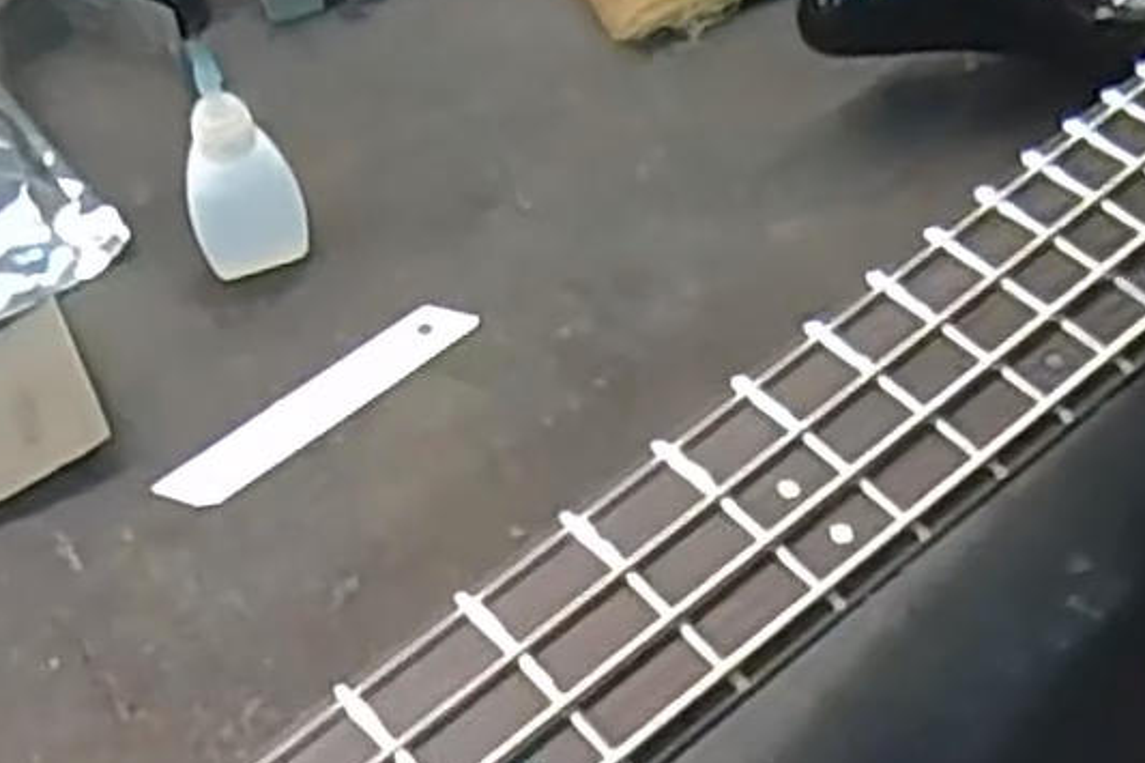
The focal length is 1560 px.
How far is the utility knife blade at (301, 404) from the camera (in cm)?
46.2
